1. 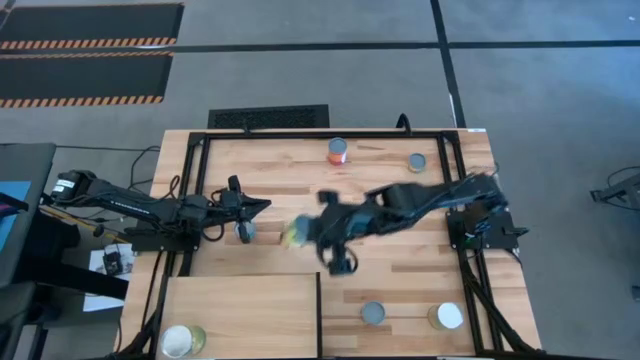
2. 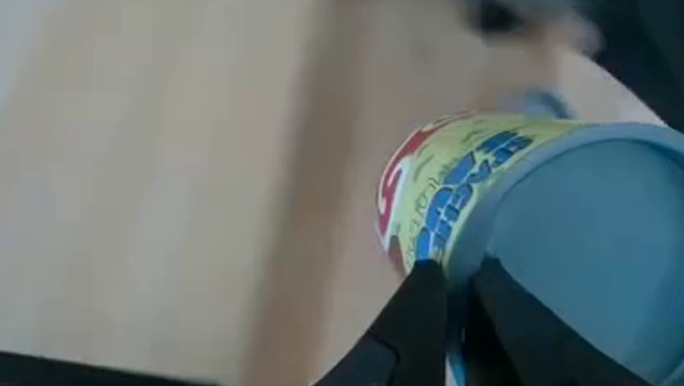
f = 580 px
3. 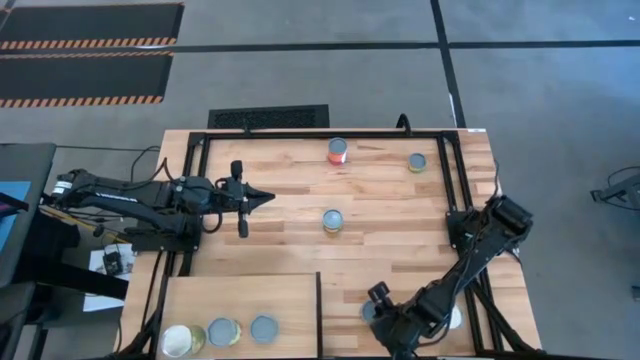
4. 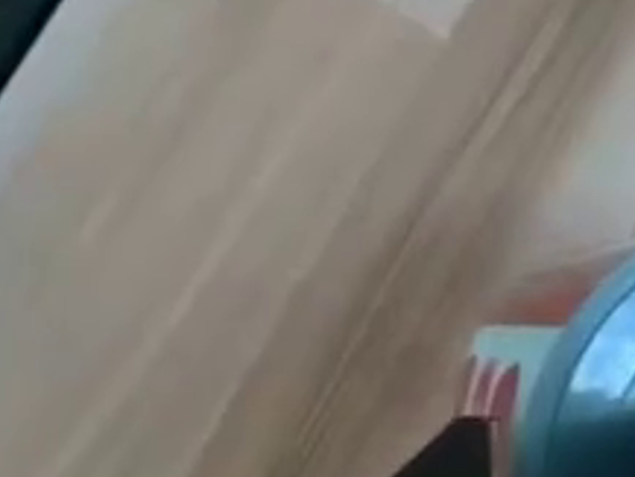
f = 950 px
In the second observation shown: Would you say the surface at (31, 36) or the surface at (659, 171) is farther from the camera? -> Of the pair the surface at (31, 36) and the surface at (659, 171), the one farther out is the surface at (31, 36).
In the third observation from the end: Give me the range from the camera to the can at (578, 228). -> Seen from the camera, the can at (578, 228) lies at a depth of 11.4 cm.
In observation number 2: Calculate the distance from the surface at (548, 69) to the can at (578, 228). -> distance from the surface at (548, 69) to the can at (578, 228) is roughly 41.4 cm
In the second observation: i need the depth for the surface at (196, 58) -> Looking through the camera, the surface at (196, 58) is about 29.8 cm away.
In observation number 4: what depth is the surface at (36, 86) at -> The z-distance from the camera to the surface at (36, 86) is 15.2 cm.
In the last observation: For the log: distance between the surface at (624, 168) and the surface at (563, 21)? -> The real-world distance between the surface at (624, 168) and the surface at (563, 21) is approximately 2.6 cm.
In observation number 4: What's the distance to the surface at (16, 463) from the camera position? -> The depth of the surface at (16, 463) is 14.8 cm.
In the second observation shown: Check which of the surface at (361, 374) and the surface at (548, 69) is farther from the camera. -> Between the surface at (361, 374) and the surface at (548, 69), the greater distance from the camera belongs to the surface at (548, 69).
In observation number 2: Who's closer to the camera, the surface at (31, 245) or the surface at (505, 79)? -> Checking the surface at (31, 245) against the surface at (505, 79), the one with less depth is the surface at (31, 245).
